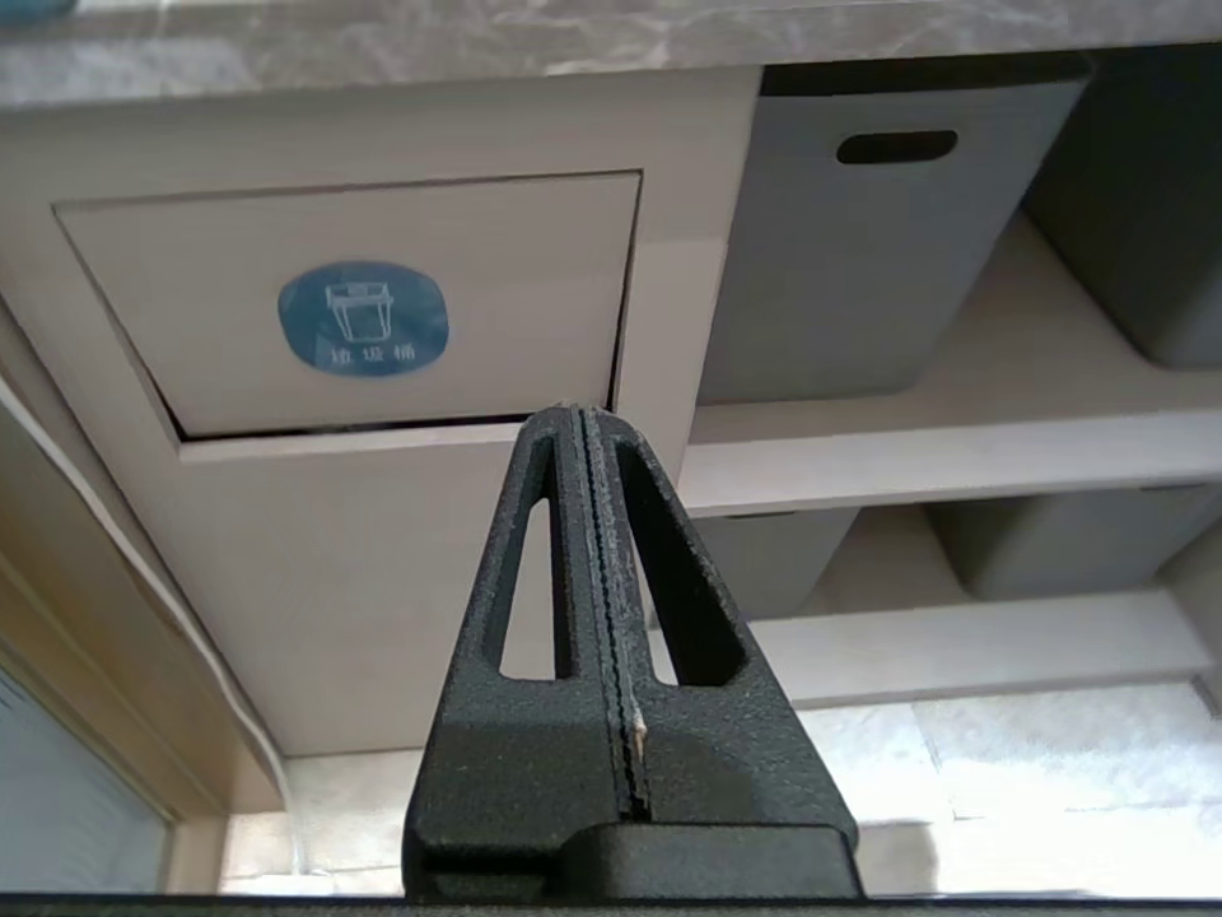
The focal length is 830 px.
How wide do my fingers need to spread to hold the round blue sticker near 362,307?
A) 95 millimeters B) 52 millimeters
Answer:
A
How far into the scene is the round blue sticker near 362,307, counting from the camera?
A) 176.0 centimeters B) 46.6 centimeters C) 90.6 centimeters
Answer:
B
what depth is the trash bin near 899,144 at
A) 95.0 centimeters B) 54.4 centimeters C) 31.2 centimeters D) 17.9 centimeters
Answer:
B
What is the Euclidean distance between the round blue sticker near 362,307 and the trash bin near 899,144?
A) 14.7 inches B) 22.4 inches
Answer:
A
